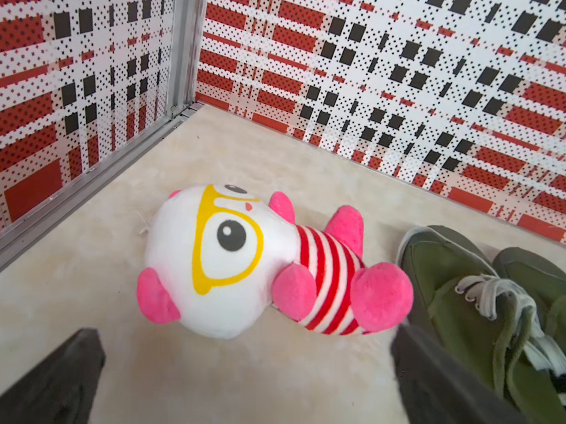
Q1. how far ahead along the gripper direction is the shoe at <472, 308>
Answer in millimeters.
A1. 118

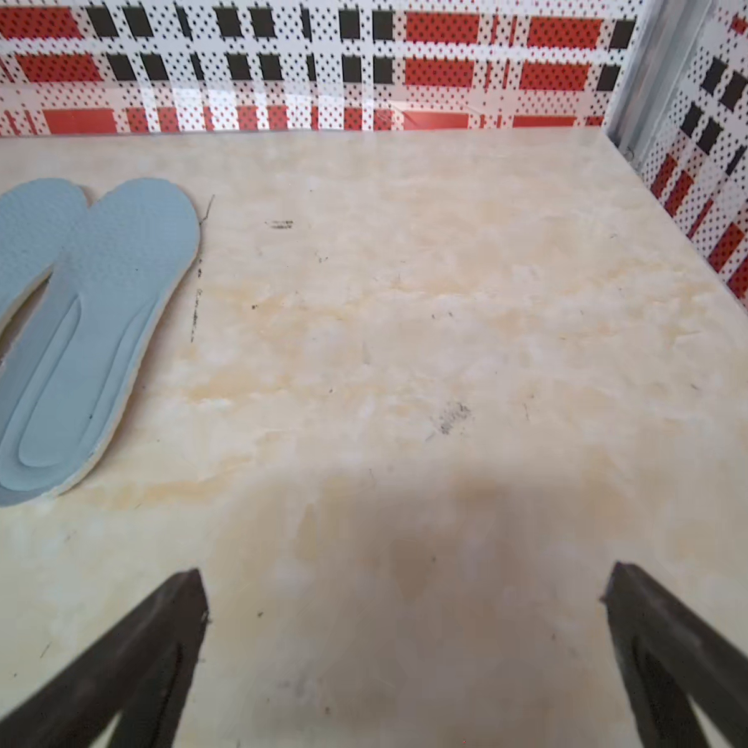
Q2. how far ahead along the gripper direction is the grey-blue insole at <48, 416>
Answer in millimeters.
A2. 119

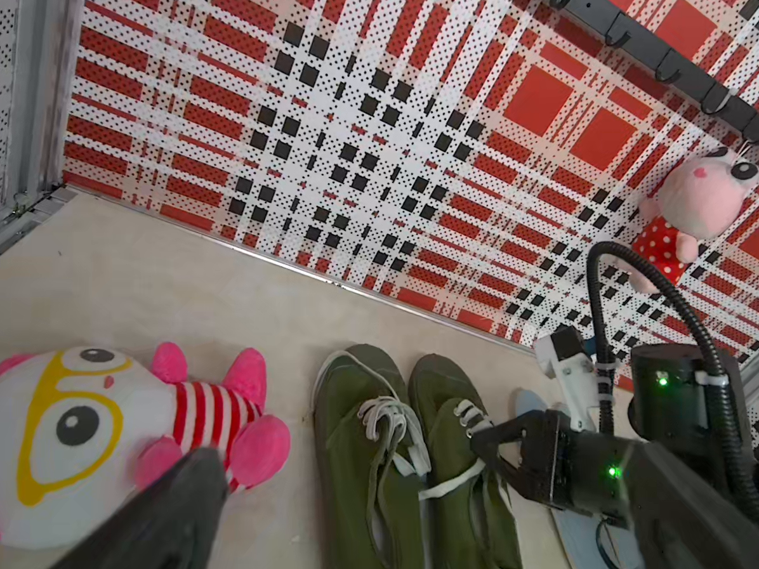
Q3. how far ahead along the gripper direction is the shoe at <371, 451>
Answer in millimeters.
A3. 190

